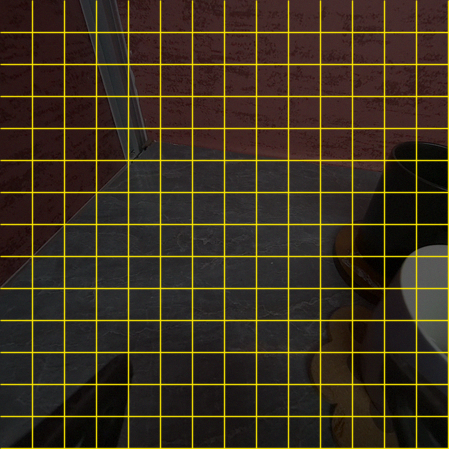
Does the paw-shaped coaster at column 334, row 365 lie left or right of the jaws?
right
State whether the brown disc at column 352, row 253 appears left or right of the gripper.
right
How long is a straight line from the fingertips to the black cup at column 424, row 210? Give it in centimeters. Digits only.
17.1
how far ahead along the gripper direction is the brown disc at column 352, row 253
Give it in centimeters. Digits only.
15.9
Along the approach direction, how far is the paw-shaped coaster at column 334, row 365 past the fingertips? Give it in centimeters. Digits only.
6.3
